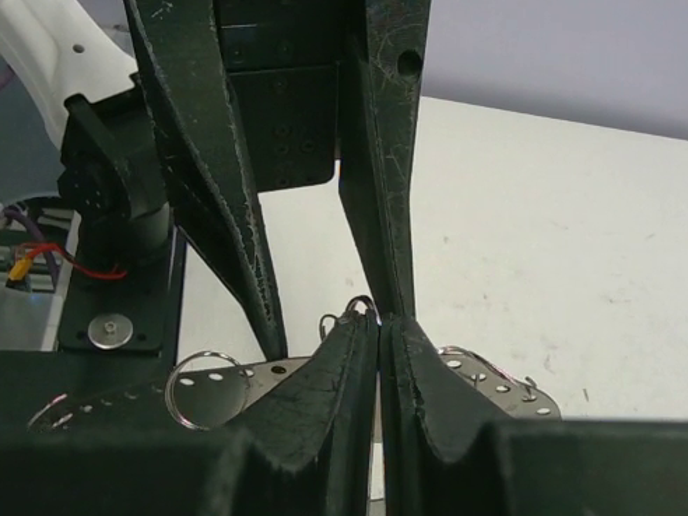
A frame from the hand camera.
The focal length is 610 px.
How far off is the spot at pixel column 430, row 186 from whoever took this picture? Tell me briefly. Looking through the camera, the spot at pixel column 430, row 186 is about 25.1 inches away.
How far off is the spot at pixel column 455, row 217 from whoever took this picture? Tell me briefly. Looking through the camera, the spot at pixel column 455, row 217 is about 24.4 inches away.
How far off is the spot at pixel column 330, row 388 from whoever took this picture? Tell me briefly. Looking through the camera, the spot at pixel column 330, row 388 is about 3.8 inches away.
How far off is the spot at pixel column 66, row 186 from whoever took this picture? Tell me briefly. Looking through the camera, the spot at pixel column 66, row 186 is about 16.4 inches away.
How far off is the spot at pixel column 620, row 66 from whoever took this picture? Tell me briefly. Looking through the camera, the spot at pixel column 620, row 66 is about 29.1 inches away.
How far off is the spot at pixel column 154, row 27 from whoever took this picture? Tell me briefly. Looking through the camera, the spot at pixel column 154, row 27 is about 6.0 inches away.
